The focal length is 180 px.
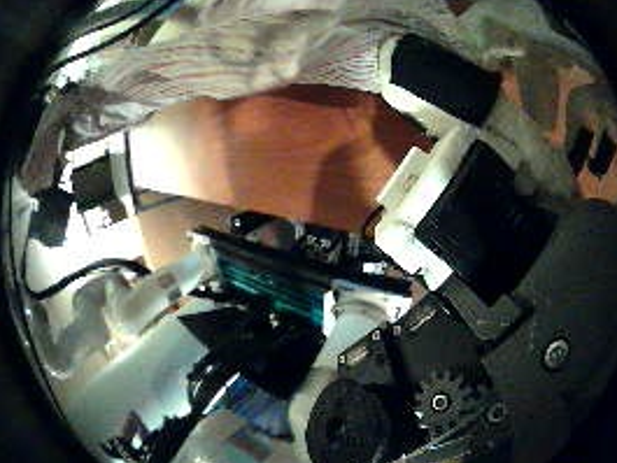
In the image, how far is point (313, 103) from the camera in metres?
0.151

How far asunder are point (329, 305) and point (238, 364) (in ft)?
0.736

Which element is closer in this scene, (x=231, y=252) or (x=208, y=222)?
(x=231, y=252)

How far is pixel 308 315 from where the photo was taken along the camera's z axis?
364 millimetres

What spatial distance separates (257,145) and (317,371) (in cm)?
30.0

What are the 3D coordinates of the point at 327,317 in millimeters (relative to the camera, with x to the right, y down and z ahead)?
(35, 170, 326)

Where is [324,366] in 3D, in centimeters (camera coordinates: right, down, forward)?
(1.8, 17.8, 19.7)

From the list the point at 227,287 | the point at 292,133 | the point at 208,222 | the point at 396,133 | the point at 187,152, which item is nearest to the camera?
the point at 396,133

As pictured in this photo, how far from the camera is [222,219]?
155.6 centimetres

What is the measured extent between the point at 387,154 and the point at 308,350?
45.3 cm

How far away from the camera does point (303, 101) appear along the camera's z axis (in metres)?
0.154

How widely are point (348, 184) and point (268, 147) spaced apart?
0.105 metres

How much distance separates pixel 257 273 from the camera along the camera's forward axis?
394 millimetres

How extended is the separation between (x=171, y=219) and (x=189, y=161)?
270.4 centimetres

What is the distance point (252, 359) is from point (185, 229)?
7.723 feet

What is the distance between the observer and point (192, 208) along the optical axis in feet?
5.870

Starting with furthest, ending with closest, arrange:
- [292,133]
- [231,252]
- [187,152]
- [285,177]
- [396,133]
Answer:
[231,252] → [187,152] → [285,177] → [292,133] → [396,133]

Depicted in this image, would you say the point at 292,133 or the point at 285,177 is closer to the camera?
the point at 292,133

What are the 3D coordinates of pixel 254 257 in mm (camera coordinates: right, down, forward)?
(-117, 56, 375)

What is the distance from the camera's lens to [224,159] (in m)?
0.237

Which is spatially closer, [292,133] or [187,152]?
[292,133]

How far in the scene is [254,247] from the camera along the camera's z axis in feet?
1.272

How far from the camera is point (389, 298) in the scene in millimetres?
246
